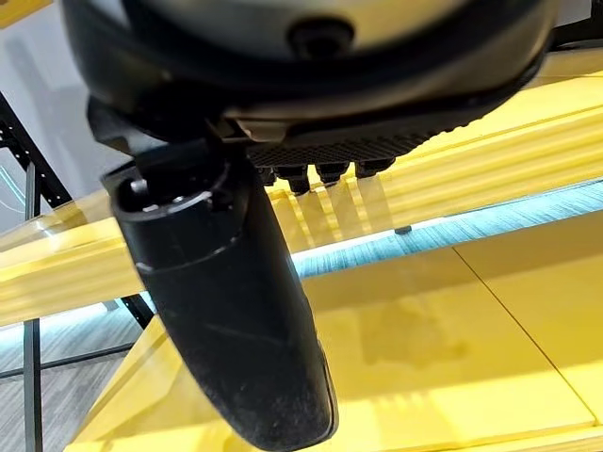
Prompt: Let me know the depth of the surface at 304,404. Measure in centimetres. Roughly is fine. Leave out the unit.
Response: 8

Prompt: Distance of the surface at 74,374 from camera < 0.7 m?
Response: no

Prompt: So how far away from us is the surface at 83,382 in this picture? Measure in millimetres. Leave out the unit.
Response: 1046

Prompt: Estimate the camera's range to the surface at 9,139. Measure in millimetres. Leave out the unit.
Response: 700

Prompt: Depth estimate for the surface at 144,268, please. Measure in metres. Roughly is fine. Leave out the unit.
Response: 0.06

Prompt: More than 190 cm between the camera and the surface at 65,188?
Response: no

